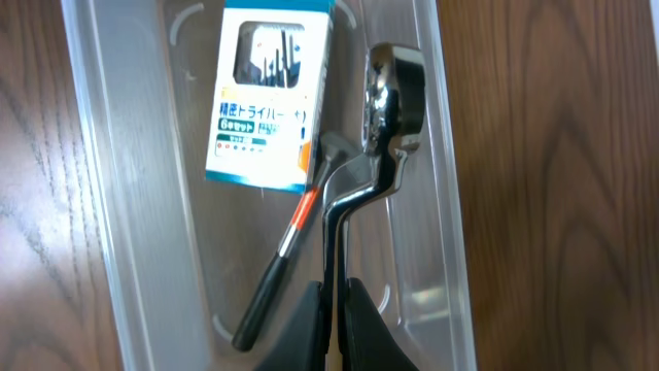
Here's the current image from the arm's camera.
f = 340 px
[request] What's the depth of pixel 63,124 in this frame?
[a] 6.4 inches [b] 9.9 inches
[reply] b
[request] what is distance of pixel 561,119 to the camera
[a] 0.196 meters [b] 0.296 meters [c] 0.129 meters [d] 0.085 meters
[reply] b
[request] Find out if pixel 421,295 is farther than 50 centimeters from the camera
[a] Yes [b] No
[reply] b
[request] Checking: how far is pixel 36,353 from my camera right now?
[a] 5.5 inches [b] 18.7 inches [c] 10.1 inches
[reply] c
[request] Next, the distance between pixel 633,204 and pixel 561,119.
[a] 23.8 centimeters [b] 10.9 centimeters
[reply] b
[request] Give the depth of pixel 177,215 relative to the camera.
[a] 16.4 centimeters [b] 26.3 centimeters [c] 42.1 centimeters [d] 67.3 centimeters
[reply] b
